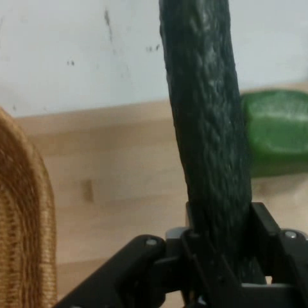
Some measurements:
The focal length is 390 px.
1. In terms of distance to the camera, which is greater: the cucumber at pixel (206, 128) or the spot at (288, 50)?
spot at (288, 50)
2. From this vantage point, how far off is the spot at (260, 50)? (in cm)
37.6
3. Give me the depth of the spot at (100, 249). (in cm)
31.6
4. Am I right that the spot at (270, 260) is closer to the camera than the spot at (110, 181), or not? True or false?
true
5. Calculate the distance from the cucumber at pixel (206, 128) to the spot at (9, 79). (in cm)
28.7
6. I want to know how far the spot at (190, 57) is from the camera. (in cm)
15.3
